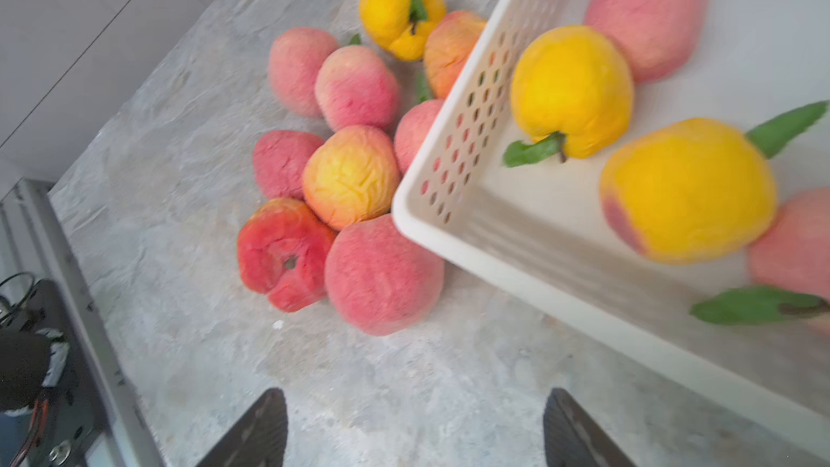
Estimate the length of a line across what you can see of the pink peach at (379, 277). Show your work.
Actual size ≈ 6.9 cm
Opposite edges: (336, 240), (425, 317)
Size in the image = √((425 − 336)² + (317 − 240)²) = 118 px
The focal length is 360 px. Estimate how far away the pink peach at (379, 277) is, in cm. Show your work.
Distance = focal length × actual size / size in the image = 360 × 6.9 / 118 = 21.1 cm
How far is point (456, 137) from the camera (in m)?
0.227
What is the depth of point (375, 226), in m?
0.221
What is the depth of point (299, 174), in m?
0.284
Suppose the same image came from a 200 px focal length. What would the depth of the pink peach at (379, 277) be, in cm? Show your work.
Distance = focal length × actual size / size in the image = 200 × 6.9 / 118 = 11.7 cm
